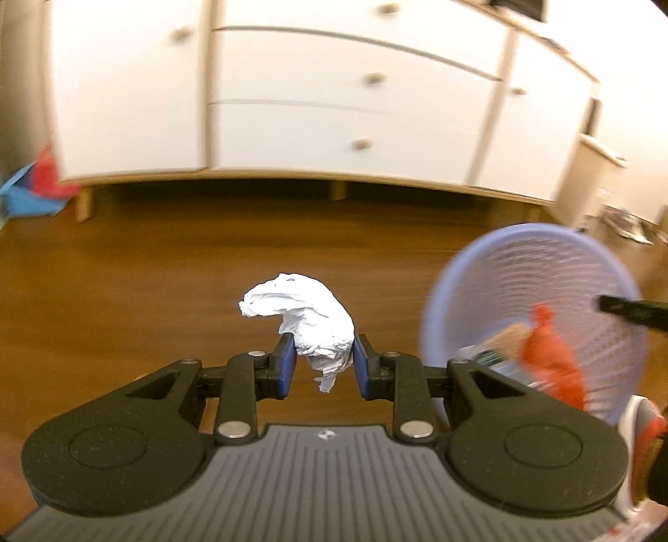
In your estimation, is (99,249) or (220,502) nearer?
(220,502)

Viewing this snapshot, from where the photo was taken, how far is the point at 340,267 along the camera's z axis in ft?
1.961

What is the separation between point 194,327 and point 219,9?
0.550 meters

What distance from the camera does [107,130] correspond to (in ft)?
1.579

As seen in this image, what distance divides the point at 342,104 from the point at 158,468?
0.617m

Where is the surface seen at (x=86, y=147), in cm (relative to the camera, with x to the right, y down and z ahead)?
(-51.1, -24.7, 48.8)

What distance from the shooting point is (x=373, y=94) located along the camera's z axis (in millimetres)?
544

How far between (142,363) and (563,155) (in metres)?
1.124

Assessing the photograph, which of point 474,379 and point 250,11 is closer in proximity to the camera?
point 474,379

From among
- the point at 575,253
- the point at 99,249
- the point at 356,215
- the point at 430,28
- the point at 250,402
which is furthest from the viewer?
the point at 356,215

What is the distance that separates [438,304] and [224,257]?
0.416 meters

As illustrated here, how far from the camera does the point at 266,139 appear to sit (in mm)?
573

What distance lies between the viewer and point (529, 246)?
0.970 feet

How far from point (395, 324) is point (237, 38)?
0.577 m

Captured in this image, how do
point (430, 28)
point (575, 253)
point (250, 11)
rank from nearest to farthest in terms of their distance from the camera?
point (575, 253)
point (250, 11)
point (430, 28)

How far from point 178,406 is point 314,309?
0.292 ft

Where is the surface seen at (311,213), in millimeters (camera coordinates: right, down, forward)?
(-30, -116, 738)

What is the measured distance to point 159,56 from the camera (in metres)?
0.421

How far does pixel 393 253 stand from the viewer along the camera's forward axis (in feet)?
2.163

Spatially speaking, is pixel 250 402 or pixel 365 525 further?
pixel 250 402

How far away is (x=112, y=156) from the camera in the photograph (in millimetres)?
520

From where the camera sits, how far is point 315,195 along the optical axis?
815 millimetres

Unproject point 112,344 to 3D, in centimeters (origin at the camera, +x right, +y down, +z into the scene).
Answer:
(-31.4, 12.3, 37.3)
